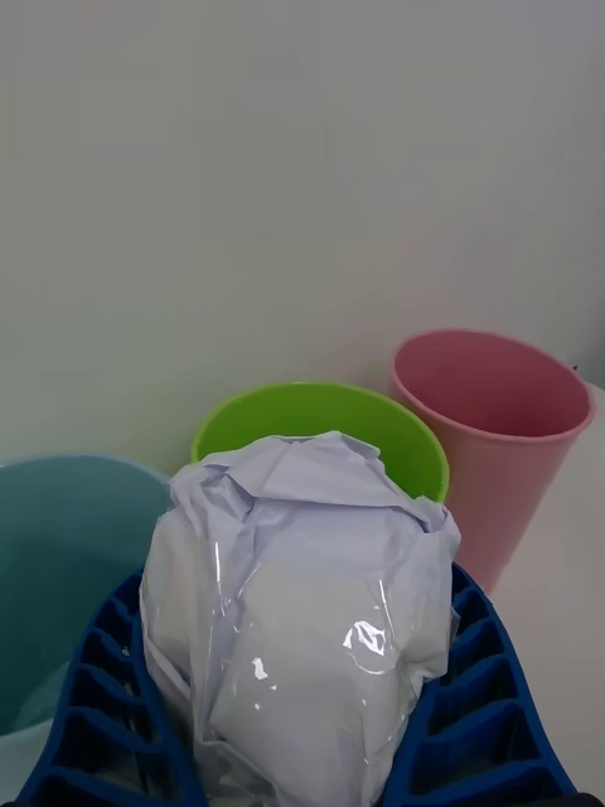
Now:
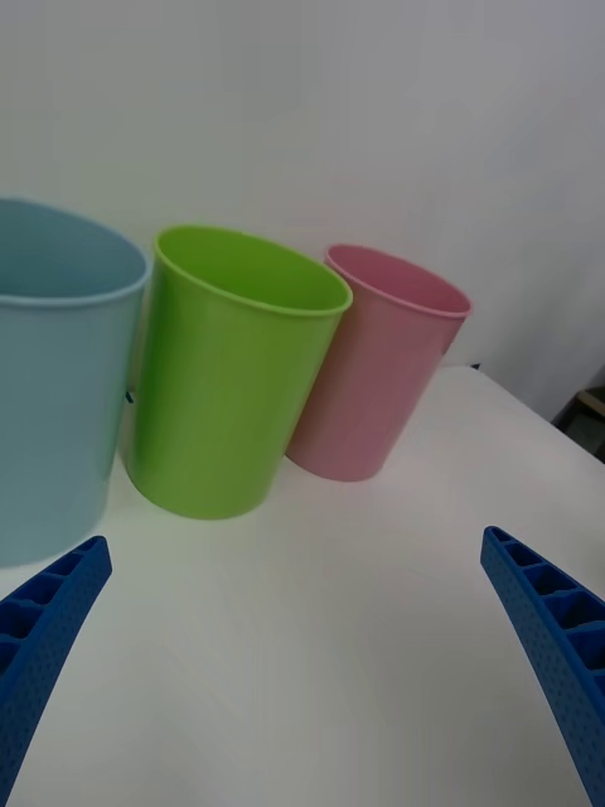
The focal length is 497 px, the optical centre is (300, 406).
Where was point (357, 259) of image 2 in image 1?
[424, 347]
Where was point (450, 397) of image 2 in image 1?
hidden
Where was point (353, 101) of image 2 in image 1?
[383, 169]
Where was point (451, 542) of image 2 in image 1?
out of view
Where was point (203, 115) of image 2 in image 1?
[212, 257]
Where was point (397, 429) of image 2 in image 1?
[514, 542]
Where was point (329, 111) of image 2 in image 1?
[357, 191]
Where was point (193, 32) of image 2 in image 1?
[178, 177]
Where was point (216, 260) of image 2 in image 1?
[264, 420]
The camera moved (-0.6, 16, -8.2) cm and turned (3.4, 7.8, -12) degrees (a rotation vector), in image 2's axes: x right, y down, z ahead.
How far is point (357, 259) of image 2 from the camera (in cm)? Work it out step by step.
In image 1: (424, 347)
Lens distortion: small
Corrected for the turn = (424, 347) rotated by (-3.4, -7.8, 12) degrees = (360, 397)
Shift in y = 397 - 259 = 138 px
Pixels from centre = 397 - 406 = -9 px
Depth = (focal length · move down - pixels from centre · move ahead) / shift = (497 · 16 - (-9) · (-8.2)) / 138 = (7952 - 73.8) / 138 = 7878.2 / 138 = 57.1 cm
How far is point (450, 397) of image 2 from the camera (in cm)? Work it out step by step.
In image 1: hidden, so can't triangulate
Estimated depth ≈ 84.0 cm
